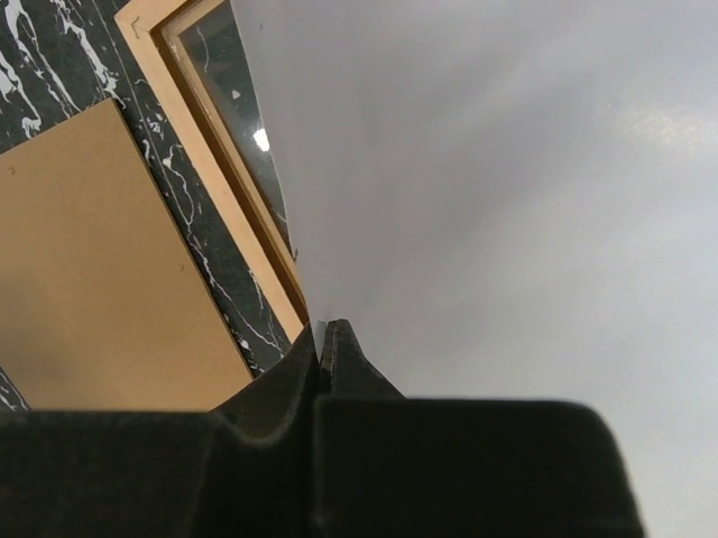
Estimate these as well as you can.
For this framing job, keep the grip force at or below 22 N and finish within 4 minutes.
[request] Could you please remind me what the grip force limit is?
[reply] 22 N
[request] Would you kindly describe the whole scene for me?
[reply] A dark surface with white veins holds a plain brown board and a light wooden frame with a glassy or see-through centre. A large, smooth whitish-grey sheet fills the right side and hides part of the frame. Black gripper fingers are visible at the bottom, with their tips at the edge of the sheet.
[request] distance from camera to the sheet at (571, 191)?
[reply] 0.211 m
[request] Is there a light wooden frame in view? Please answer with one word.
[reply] Yes
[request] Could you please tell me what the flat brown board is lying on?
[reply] The brown board is lying on a dark, marble-patterned surface with white veins.
